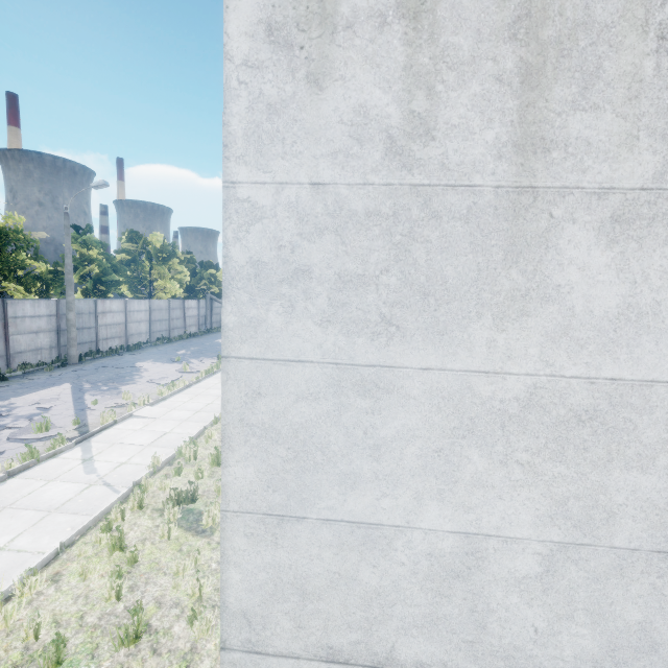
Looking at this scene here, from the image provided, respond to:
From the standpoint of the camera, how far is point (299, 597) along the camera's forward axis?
2893 mm

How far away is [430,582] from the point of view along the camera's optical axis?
278 cm

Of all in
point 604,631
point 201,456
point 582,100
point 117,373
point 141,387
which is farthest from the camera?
point 117,373

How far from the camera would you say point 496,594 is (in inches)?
108

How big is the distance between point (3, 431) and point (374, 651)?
1276 cm

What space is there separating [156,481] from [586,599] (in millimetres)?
8204

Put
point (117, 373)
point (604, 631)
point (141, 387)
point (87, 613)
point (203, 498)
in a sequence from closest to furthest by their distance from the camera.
point (604, 631), point (87, 613), point (203, 498), point (141, 387), point (117, 373)

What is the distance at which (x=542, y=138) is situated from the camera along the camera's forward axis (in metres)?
2.37

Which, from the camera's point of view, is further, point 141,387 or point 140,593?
point 141,387

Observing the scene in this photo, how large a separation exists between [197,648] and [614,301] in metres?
5.92

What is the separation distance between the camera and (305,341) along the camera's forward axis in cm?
266

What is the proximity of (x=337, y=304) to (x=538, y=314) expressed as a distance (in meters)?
1.50

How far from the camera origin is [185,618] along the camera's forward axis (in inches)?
177

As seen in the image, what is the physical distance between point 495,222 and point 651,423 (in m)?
1.91

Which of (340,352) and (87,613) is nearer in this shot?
(340,352)

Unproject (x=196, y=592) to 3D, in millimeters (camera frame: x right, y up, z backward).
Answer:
(-2021, -3804, -4918)

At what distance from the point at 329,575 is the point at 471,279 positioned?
8.91 ft

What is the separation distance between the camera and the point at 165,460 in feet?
28.3

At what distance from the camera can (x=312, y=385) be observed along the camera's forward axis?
2.69 metres

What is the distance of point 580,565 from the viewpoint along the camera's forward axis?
266cm

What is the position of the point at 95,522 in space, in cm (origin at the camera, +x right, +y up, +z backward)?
(-455, -359, -637)

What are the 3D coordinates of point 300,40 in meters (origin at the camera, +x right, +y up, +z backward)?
(-0.25, 2.14, -2.43)

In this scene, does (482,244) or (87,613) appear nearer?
(482,244)
